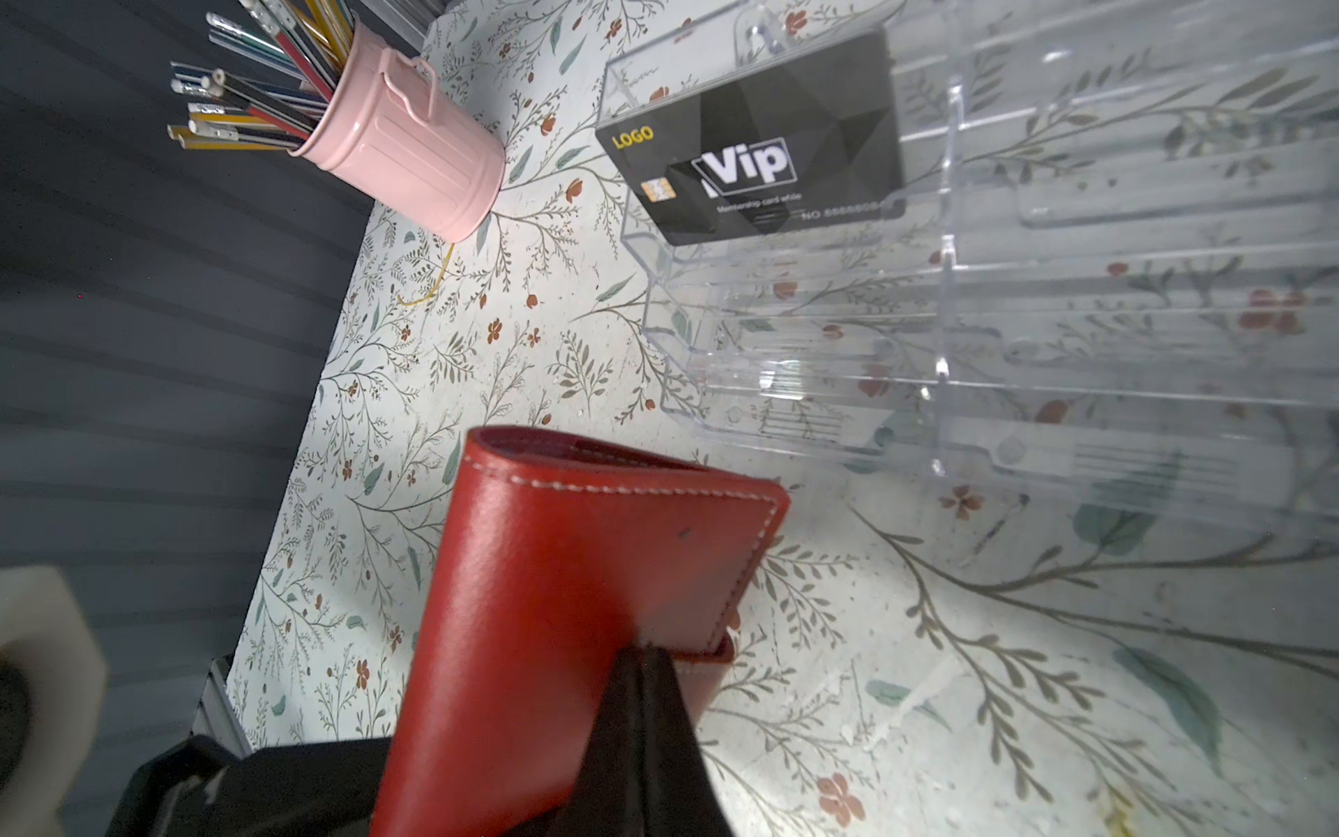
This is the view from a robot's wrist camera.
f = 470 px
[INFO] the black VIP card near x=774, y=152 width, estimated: 0.048 m
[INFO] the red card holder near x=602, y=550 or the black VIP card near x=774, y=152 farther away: the black VIP card
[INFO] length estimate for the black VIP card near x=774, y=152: 0.083 m
